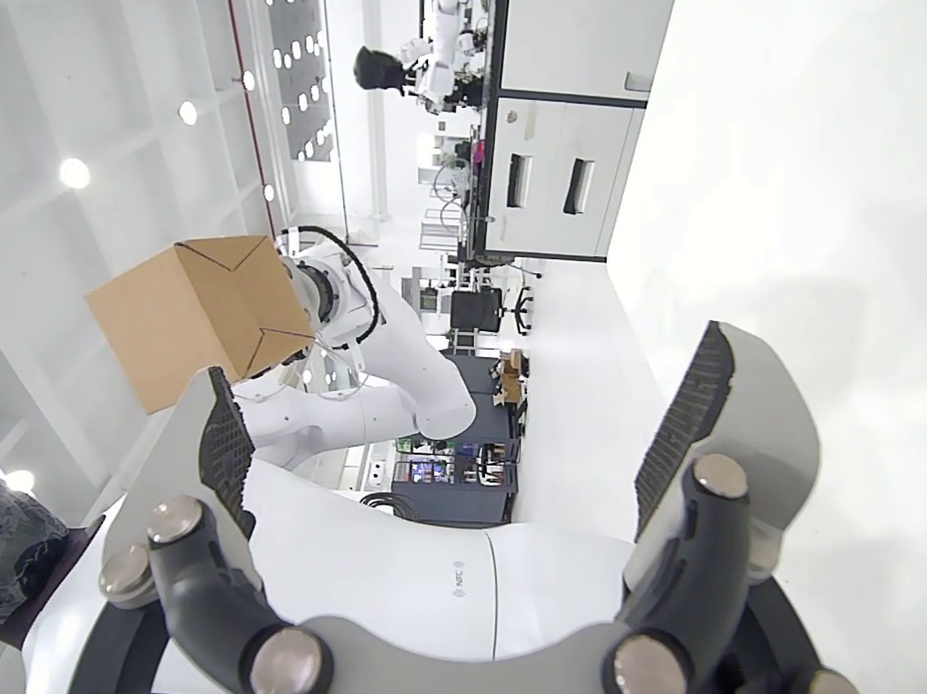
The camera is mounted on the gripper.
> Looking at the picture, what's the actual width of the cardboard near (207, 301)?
7.9 cm
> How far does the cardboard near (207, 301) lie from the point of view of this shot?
26.4 cm
